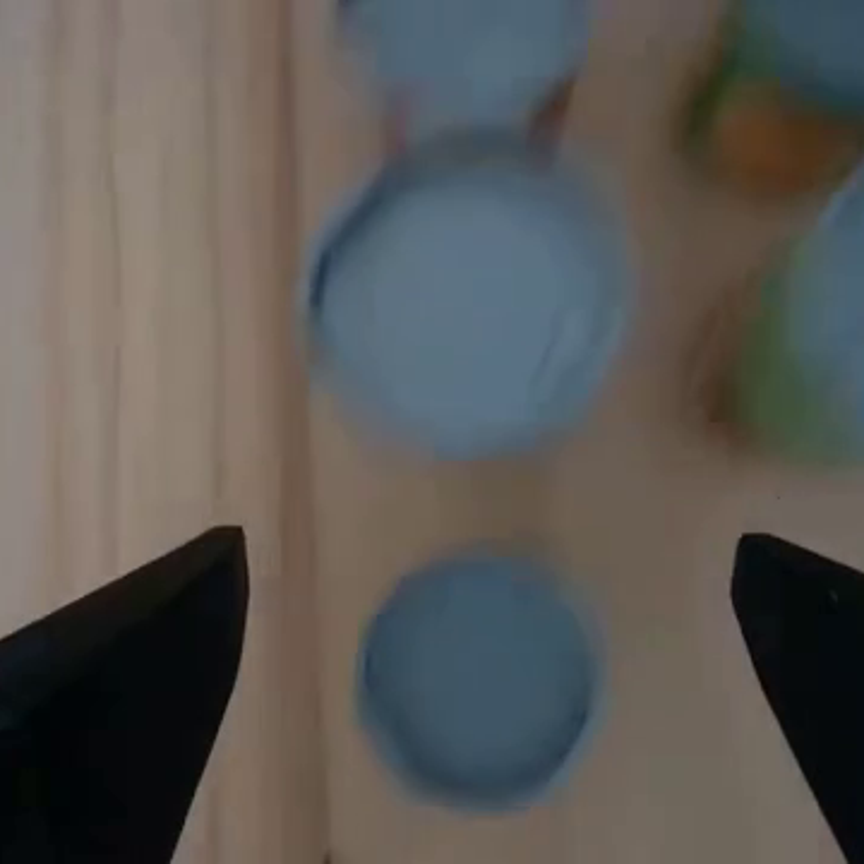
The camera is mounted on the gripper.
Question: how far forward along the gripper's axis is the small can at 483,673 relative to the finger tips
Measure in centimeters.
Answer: Approximately 6.7cm.

